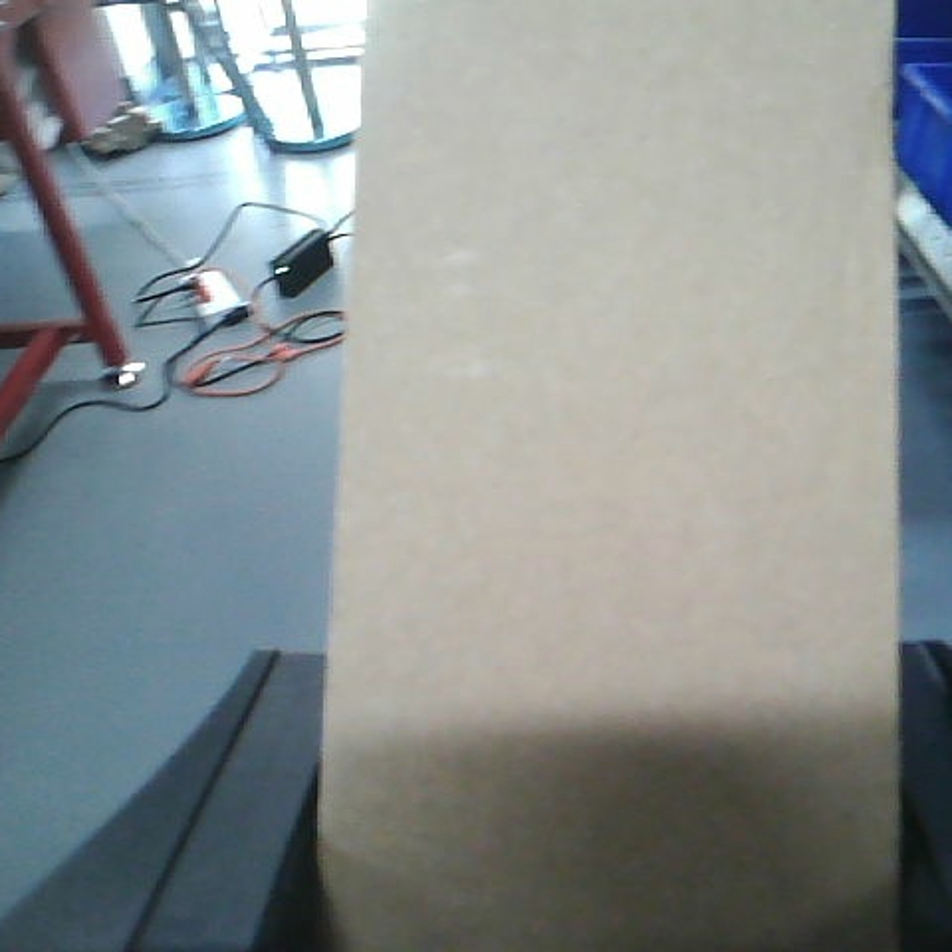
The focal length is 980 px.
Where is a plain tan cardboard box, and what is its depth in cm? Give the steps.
Position in the image: (619, 395)
Edges: (340, 476), (897, 476)
Apparent size = 897 - 340 = 557 px
True size: about 4.6 cm
Depth = focal length * true size / apparent size = 980 * 4.6 / 557 = 8.1 cm
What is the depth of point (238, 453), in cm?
121.5
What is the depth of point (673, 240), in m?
0.08
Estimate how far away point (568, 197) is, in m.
0.08
